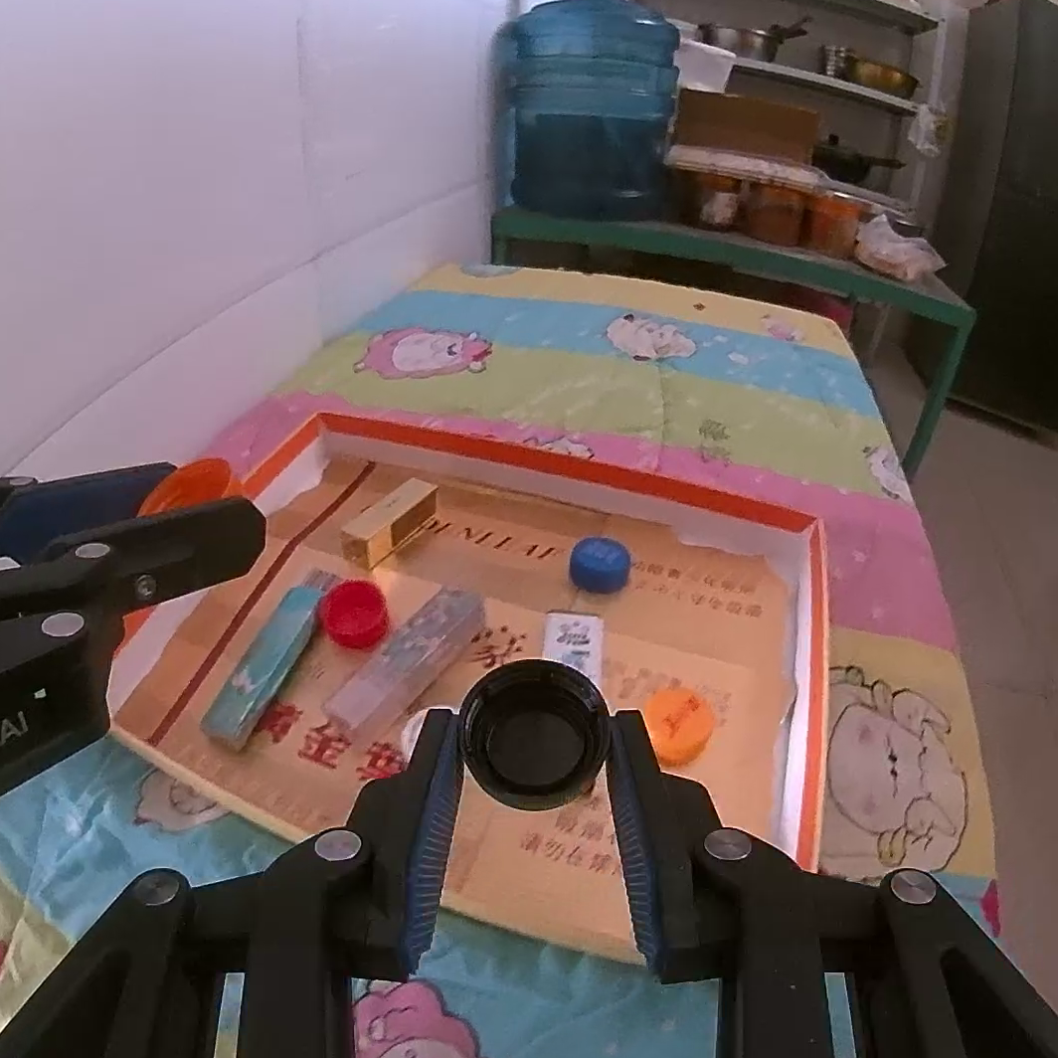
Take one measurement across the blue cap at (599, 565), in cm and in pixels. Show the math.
Actual size ≈ 2.9 cm
Edge pixels: (570, 560), (629, 570)
Size in the image = √((629 - 570)² + (570 - 560)²) = 60 px
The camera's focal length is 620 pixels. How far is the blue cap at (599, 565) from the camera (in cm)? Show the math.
Depth = focal length · actual size / size in the image = 620 · 2.9 / 60 = 30.0 cm
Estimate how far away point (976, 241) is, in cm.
128.2
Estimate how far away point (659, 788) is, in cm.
9.4
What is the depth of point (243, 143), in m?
0.339
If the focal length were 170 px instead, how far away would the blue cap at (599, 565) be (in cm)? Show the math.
Depth = focal length · actual size / size in the image = 170 · 2.9 / 60 = 8.2 cm
